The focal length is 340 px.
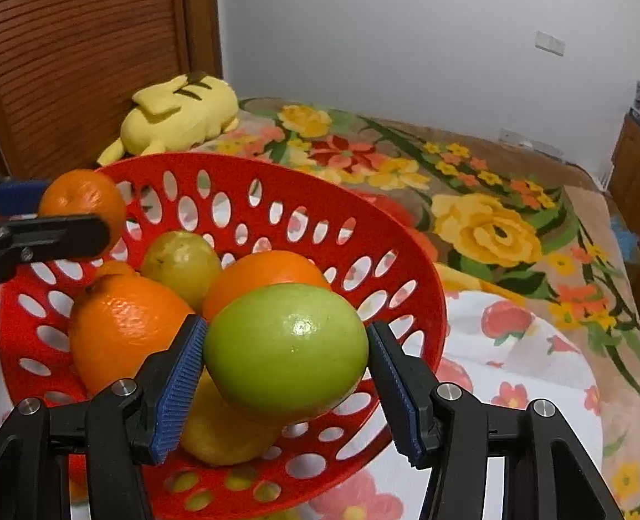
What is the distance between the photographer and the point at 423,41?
1469mm

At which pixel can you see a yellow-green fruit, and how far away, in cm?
(182,263), 20.1 cm

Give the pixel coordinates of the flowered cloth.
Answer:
[517,365]

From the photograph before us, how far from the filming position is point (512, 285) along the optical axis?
2.118 ft

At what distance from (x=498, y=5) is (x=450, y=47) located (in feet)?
1.26

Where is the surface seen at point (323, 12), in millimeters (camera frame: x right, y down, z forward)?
(52, -1350, 1520)

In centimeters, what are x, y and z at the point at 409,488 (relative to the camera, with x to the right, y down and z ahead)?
(5.8, 13.9, 16.9)

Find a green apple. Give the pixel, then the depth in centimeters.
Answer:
(287, 354), 9.8 centimeters

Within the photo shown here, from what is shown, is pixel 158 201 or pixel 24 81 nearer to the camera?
pixel 158 201

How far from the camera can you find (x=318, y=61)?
5.723 feet

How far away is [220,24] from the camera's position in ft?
5.63

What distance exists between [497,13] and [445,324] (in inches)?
73.01

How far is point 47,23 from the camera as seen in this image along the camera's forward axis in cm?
45.3

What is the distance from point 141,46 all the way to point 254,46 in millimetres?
1223

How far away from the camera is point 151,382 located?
7.8 centimetres

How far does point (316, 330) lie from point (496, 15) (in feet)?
6.21

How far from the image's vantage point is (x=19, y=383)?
0.360ft

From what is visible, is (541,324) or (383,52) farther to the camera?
(383,52)

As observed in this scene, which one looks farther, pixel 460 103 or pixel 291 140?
pixel 460 103

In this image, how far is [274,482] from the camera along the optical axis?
4.52 inches
